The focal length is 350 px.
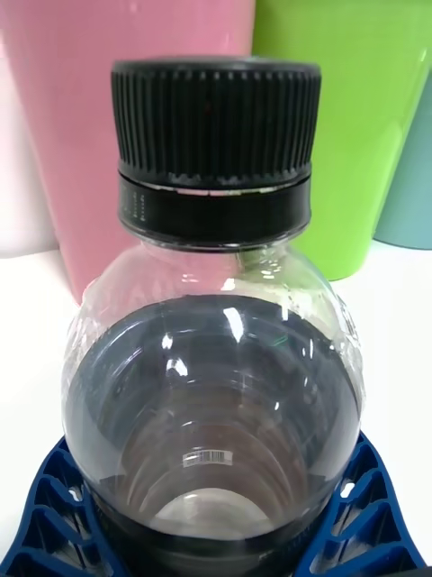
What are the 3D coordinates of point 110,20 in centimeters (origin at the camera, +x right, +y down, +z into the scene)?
(-4.9, -12.6, 16.4)

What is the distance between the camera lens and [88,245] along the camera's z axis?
248 mm

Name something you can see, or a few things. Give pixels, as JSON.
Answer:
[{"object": "PET bottle", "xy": [216, 360]}]

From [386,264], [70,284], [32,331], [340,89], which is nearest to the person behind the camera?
[340,89]

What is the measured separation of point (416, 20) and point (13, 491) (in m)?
0.36

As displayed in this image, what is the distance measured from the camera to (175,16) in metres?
0.17

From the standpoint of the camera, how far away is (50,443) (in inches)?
8.02

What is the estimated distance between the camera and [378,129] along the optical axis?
10.42 inches

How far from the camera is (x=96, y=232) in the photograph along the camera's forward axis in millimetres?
238

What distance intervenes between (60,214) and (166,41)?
131 millimetres

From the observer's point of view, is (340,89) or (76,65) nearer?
(76,65)

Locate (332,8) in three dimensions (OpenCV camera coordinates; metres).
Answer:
(0.073, -0.174, 0.217)

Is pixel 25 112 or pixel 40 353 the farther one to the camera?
pixel 40 353

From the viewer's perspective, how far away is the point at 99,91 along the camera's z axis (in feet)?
0.60

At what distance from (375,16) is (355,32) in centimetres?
1.3

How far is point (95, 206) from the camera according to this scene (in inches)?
8.90

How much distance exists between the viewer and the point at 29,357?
25.8 cm

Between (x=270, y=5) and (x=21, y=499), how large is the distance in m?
0.33
